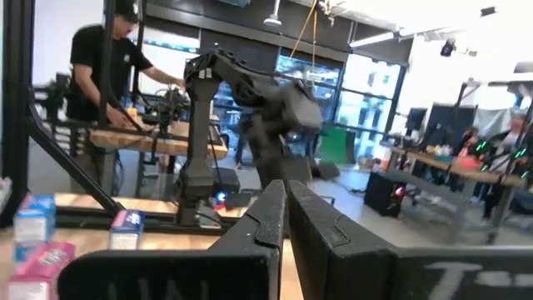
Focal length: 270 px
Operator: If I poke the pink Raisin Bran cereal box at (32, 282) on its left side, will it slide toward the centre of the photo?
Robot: yes
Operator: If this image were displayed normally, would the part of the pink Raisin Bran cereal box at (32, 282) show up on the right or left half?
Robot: left
